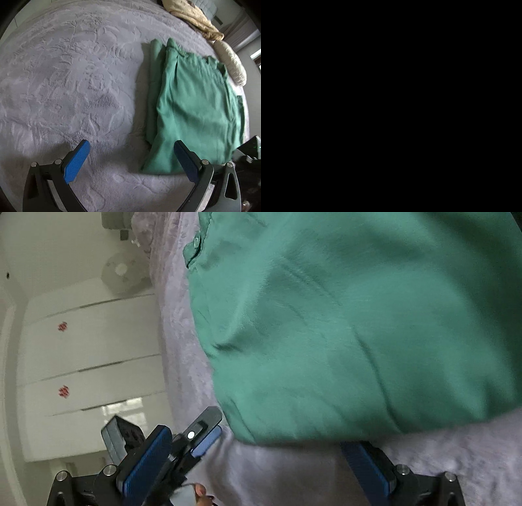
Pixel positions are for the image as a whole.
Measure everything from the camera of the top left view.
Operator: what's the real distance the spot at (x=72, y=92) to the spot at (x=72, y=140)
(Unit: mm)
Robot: 61 mm.
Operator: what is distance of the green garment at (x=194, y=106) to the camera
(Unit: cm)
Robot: 16.6 cm.
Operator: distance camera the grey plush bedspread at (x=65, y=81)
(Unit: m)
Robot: 0.115 m.
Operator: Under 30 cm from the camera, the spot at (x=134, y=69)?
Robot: Yes.
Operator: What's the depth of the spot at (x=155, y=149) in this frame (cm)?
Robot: 12.4 cm.
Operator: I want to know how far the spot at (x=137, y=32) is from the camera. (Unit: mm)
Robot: 188 mm.
